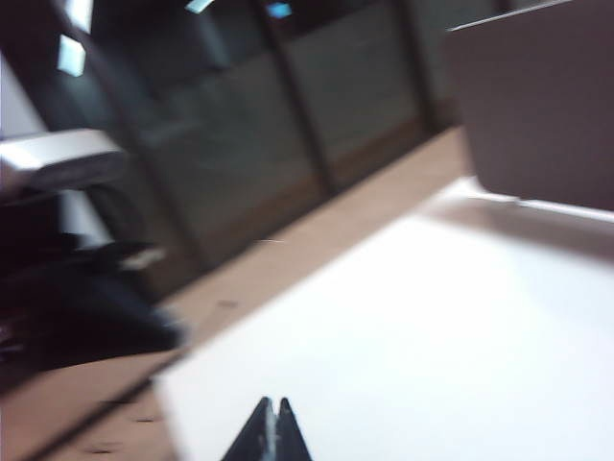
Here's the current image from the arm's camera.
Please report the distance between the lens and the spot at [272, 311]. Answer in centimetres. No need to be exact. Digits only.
83
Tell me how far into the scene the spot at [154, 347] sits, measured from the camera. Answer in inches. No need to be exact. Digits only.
10
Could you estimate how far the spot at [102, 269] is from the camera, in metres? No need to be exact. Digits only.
0.27
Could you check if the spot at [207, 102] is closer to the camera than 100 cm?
No.
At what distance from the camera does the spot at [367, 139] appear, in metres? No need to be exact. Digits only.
2.73
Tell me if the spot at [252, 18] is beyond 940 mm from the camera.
Yes.
